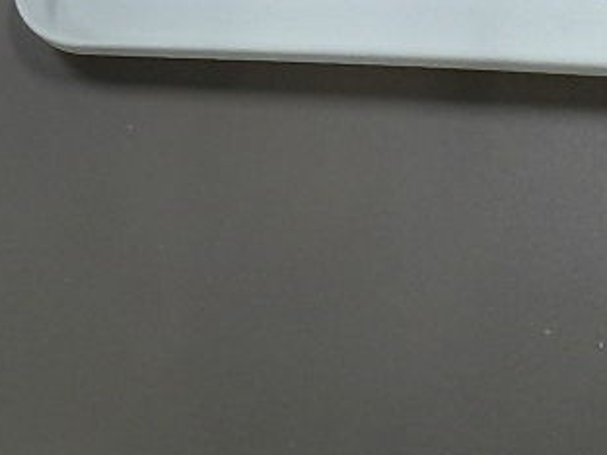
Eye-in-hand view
Q: Measure the straight-line distance from point x=588, y=164 to point x=12, y=294. (in centimetres)
A: The actual distance between point x=588, y=164 and point x=12, y=294 is close to 20.4 cm.
Q: Which one's further back, point x=487, y=438 or point x=452, y=67?
A: Between point x=487, y=438 and point x=452, y=67, the more distant from the lens is point x=452, y=67.
Q: Determine whether point x=588, y=164 is positioned at a distance of less than 10 cm from the camera.
A: no
Q: How far away does point x=12, y=294 sit from the point where this was shot? (in centimetres)
A: Point x=12, y=294 lies at roughly 31.6 cm from the camera.
Q: what is distance of point x=41, y=280 to the camera
(in centimetres)
A: From the lens, point x=41, y=280 is about 31.7 cm away.
Q: the depth at point x=211, y=286? (in centimetres)
A: The depth of point x=211, y=286 is 31.1 cm.
Q: How far into the scene is point x=467, y=296, counting from the camera? (in centimetres)
A: The distance from the camera to point x=467, y=296 comes out to 30.2 cm.
